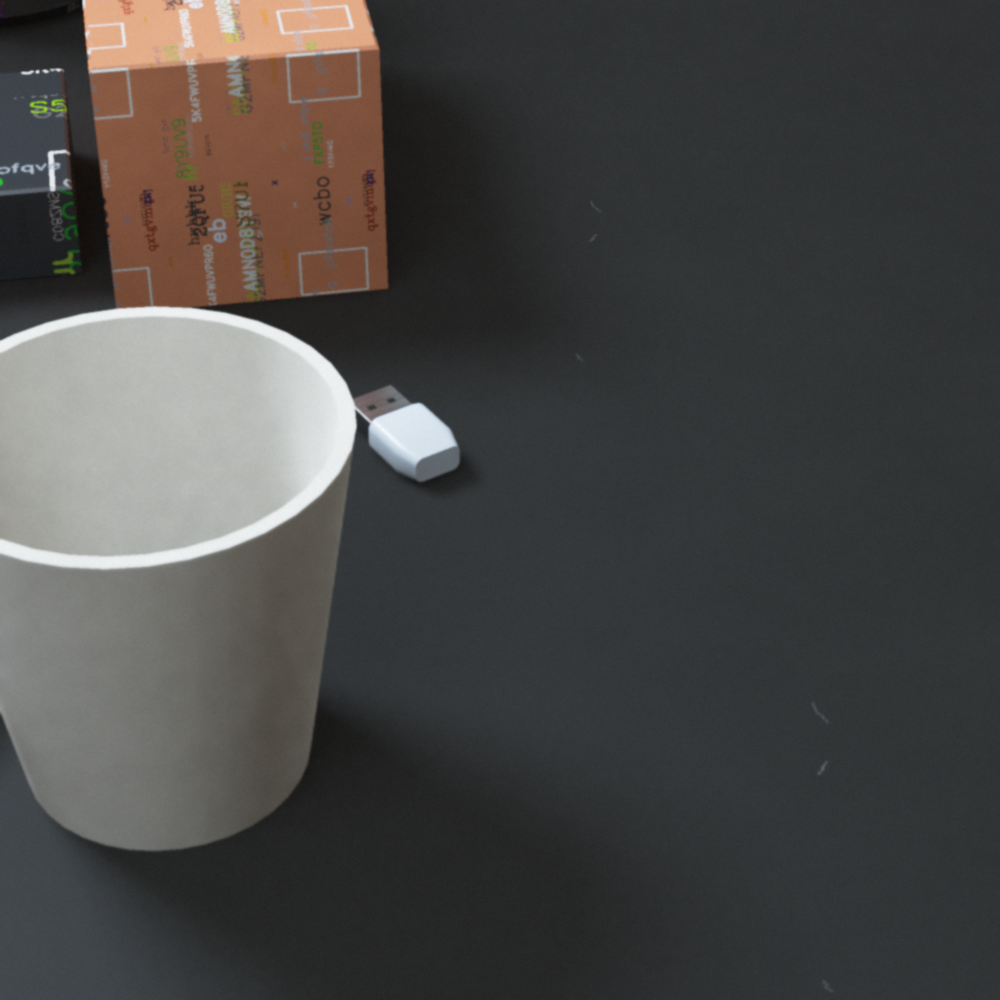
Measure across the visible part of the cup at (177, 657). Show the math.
Actual size ≈ 10.2 cm
Edges: (177, 848), (178, 308)
Apparent size = sqrt((178 - 177)^2 + (848 - 308)^2) = 540 px
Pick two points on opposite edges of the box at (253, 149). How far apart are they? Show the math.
Actual size ≈ 6.8 cm
Edges: (99, 155), (382, 145)
Apparent size = sqrt((382 - 99)^2 + (155 - 145)^2) = 283 px
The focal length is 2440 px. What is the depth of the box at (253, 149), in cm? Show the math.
Distance = focal length * actual size / apparent size = 2440 * 6.8 / 283 = 58.6 cm
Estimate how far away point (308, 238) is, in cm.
60.2
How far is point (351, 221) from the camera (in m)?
0.60
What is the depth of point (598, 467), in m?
0.56
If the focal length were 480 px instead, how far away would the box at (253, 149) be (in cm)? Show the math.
Distance = focal length * actual size / apparent size = 480 * 6.8 / 283 = 11.5 cm
